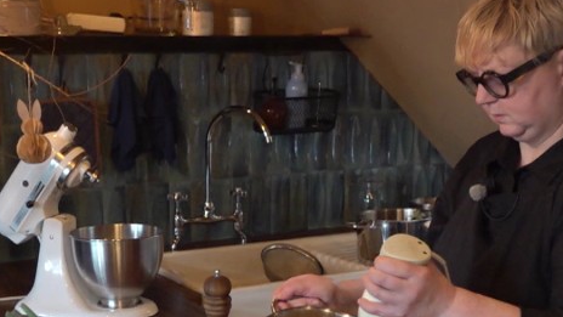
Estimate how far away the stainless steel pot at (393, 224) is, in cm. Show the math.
Endpoints: (352, 226), (429, 225)
True size ≈ 21.7 cm
Size in the image = √((429 − 352)² + (226 − 225)²) = 77 px
Focal length ≈ 1060 px
Depth = focal length × true size / size in the image = 1060 × 21.7 / 77 = 298.7 cm
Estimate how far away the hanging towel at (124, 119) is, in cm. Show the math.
Endpoints: (124, 67), (124, 171)
True size ≈ 29.1 cm
Size in the image = 171 − 67 = 104 px
Depth = focal length × true size / size in the image = 1060 × 29.1 / 104 = 296.6 cm
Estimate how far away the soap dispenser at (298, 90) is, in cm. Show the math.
Endpoints: (296, 61), (297, 128)
True size ≈ 20.4 cm
Size in the image = √((297 − 296)² + (128 − 61)²) = 67 px
Depth = focal length × true size / size in the image = 1060 × 20.4 / 67 = 322.7 cm
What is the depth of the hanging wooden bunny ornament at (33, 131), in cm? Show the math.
Endpoints: (35, 99), (35, 163)
True size ≈ 12.6 cm
Size in the image = 163 − 99 = 64 px
Depth = focal length × true size / size in the image = 1060 × 12.6 / 64 = 208.7 cm
